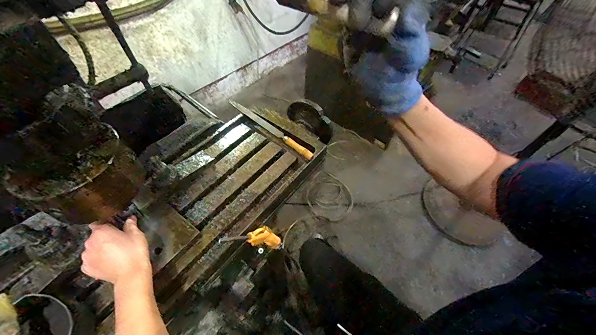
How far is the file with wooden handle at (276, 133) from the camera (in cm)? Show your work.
Edges: (229, 100), (312, 158)
True span ~ 24.6 cm
Span in the image = sqrt((312 - 229)**2 + (158 - 100)**2) = 101 px
Focal length ~ 250 px
Distance from the camera = focal length * true span / span in the image = 250 * 24.6 / 101 = 60.9 cm
